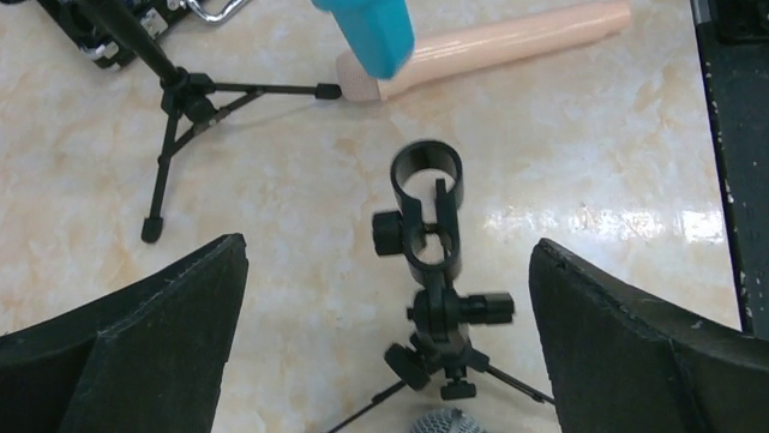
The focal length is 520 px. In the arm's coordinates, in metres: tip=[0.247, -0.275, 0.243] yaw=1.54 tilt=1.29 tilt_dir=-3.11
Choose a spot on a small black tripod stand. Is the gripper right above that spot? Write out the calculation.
Small black tripod stand: at (430, 257)
Where the gripper would land: (408, 286)
Offset right in the image: about 0.008 m
Offset up in the image: about 0.012 m
Image right, in the arm's axes = (cos(yaw), sin(yaw)) = (cos(1.54), sin(1.54)) = (0.031, 1.000)
Image up, in the arm's axes = (-sin(yaw), cos(yaw)) = (-1.000, 0.031)
Move = offset right * image right + offset up * image up = 0.008 * (0.031, 1.000) + 0.012 * (-1.000, 0.031) = (-0.012, 0.008) m
New position = tip + move = (0.247, -0.275) + (-0.012, 0.008) = (0.235, -0.267) m
Length of the move = sqrt((-0.012)^2 + 0.008^2) = 0.014 m
Lined up (within 0.02 m)? 0.014 < 0.02, so yes
